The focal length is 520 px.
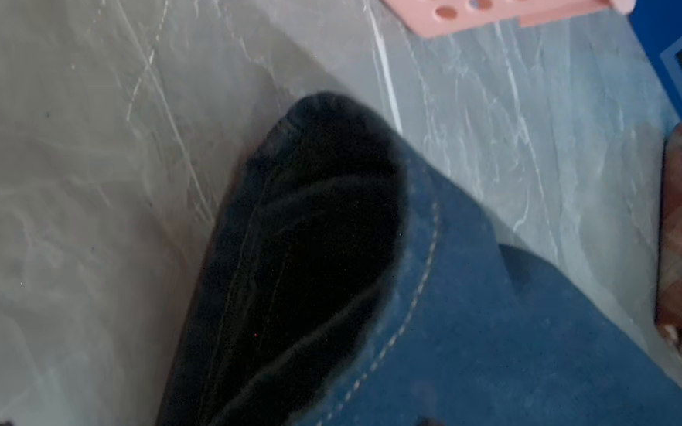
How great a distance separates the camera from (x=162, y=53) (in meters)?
0.153

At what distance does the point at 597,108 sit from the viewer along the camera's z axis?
0.461 meters

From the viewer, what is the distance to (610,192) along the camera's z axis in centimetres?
47.2

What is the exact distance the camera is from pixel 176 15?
15.7cm

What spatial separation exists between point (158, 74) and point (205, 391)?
9.4cm

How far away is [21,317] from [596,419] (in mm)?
317

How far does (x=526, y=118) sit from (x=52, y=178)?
305 mm

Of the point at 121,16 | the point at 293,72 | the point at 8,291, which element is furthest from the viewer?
the point at 293,72

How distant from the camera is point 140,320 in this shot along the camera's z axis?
148mm

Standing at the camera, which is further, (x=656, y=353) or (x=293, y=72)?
(x=656, y=353)

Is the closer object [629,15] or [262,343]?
[262,343]

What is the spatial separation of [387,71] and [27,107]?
165 millimetres

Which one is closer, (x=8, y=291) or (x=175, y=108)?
(x=8, y=291)

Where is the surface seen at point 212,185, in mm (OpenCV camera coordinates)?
(-44, -9, 169)

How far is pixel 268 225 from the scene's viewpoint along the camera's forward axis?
0.178 m

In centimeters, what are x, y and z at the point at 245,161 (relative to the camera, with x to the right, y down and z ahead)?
(-3.5, -1.7, 18.0)

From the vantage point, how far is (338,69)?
0.219 meters

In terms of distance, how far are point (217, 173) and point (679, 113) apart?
2.333 ft

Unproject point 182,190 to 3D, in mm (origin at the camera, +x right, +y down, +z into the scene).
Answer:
(-51, -7, 159)

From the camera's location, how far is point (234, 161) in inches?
6.93

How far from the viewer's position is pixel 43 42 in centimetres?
12.4

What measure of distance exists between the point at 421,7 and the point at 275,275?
0.133 meters

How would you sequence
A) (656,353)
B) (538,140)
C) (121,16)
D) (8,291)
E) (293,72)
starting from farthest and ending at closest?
(656,353), (538,140), (293,72), (121,16), (8,291)
